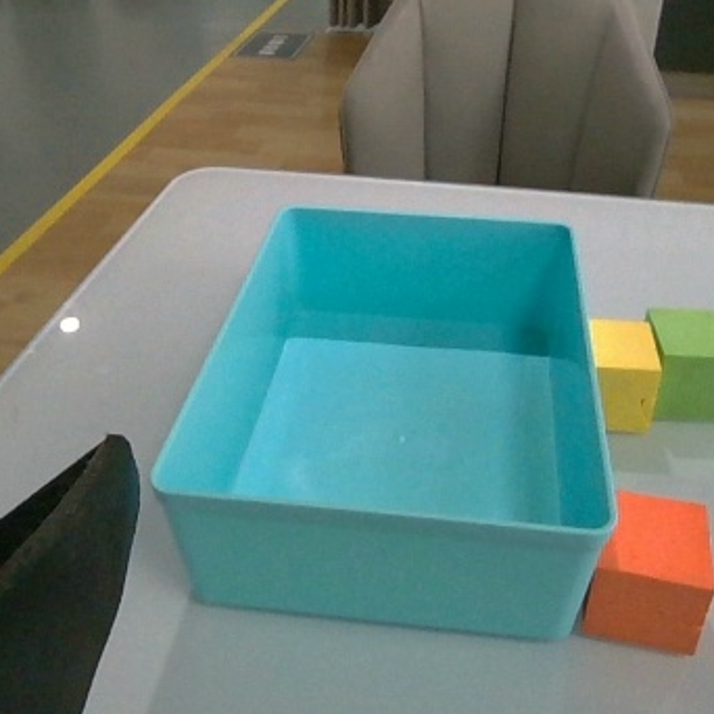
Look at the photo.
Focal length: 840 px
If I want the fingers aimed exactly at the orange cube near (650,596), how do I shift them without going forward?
To aim the arm at the orange cube near (650,596), jog it 13.2 cm to the right and 29.2 cm down.
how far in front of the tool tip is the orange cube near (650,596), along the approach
The orange cube near (650,596) lies ahead of the gripper tips, along the gripper axis, by 22.7 cm.
